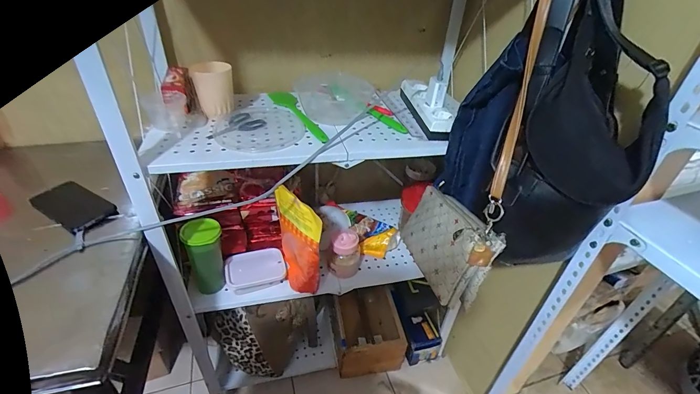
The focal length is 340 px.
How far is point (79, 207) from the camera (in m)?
0.614
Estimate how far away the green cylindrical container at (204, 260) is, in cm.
75.1
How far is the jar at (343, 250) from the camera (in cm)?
82.9
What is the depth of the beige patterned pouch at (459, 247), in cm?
62.4
